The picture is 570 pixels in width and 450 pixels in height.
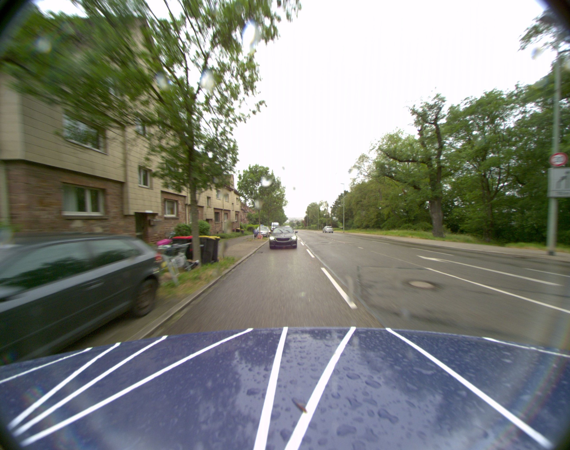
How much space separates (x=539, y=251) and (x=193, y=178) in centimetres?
1667

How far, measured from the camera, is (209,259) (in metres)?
7.16

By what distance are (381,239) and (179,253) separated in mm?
19105

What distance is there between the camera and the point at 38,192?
645cm

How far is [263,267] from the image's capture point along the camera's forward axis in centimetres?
798

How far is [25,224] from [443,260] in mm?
14615

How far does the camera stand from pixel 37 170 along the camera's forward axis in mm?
6417

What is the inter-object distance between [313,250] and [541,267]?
8995 mm

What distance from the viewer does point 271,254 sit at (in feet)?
37.8

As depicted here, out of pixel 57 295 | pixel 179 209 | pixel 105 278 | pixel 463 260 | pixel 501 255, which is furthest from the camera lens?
pixel 179 209

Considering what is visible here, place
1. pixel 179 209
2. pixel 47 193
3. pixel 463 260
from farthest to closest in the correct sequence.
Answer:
pixel 179 209
pixel 463 260
pixel 47 193

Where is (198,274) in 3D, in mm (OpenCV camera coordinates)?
(-2748, 1471, 6256)

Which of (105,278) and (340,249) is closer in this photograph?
(105,278)

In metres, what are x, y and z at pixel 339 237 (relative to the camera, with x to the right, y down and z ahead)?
(6.18, 1.18, 23.17)

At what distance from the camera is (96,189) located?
8.46 m

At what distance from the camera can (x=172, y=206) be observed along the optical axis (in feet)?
47.4

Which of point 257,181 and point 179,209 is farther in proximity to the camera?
point 257,181

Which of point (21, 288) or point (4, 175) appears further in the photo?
point (4, 175)

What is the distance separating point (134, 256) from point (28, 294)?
3.72ft

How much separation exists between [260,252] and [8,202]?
9.77m

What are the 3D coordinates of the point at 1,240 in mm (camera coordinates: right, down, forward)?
(-7116, 327, 4998)

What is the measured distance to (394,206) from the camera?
44949mm

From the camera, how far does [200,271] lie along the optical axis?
6538 millimetres
